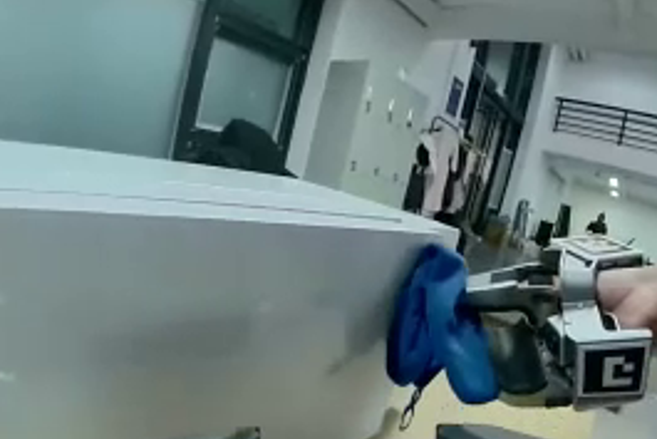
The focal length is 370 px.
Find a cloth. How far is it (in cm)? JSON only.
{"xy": [430, 321], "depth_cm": 31.7}
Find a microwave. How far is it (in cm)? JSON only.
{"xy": [174, 306], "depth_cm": 17.9}
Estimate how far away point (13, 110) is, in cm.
168.3
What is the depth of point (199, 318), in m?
0.19
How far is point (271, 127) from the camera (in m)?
3.15
